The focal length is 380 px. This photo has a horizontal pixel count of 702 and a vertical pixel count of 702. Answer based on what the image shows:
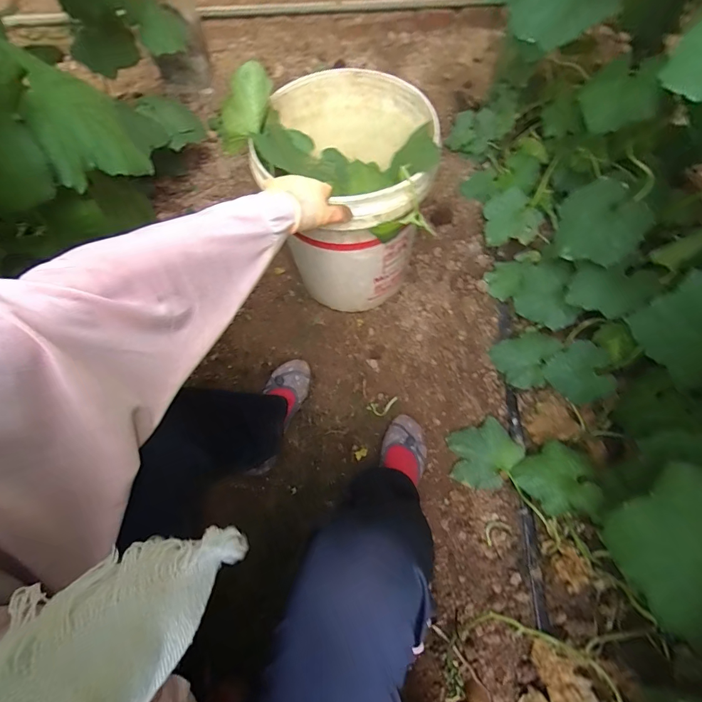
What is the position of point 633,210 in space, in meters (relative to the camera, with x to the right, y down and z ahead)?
(0.421, -0.209, 0.568)

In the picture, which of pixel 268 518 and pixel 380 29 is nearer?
pixel 268 518

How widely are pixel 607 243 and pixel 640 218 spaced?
0.165ft

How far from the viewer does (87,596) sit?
14.6 centimetres

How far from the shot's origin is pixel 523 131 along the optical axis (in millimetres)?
925

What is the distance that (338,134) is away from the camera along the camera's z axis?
763 millimetres

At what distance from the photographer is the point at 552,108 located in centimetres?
82.4

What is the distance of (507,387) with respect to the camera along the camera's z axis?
76.9 centimetres

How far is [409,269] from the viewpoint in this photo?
93.6cm

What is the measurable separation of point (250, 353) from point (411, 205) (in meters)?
0.48

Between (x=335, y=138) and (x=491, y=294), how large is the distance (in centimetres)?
46.2

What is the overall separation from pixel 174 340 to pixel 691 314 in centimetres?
56.2

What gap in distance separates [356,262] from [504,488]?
49.9cm

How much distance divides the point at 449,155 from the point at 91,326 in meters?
0.98

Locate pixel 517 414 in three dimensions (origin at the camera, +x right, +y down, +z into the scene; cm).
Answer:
(32.5, 12.4, 74.6)

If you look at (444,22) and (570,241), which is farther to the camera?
(444,22)

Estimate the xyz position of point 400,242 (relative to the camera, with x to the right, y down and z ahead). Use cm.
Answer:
(9.3, -20.2, 71.4)

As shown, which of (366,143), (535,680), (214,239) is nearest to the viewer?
(214,239)

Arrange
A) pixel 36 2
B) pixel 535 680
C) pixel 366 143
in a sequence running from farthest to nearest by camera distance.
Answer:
pixel 36 2 → pixel 366 143 → pixel 535 680

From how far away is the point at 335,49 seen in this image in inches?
44.64

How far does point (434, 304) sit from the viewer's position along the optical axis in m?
0.88

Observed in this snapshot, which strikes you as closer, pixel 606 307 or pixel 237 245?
pixel 237 245

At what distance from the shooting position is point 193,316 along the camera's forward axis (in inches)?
15.33
